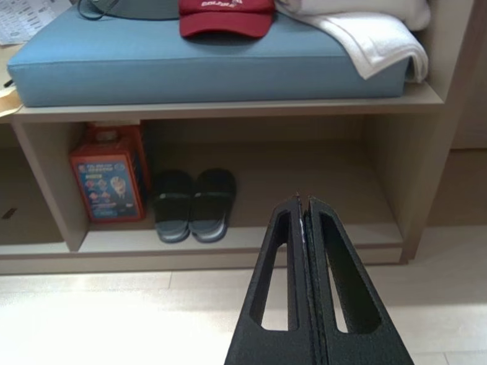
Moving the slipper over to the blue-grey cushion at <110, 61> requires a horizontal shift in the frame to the left.
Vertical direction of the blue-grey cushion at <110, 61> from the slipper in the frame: up
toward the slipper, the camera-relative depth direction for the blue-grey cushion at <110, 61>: farther
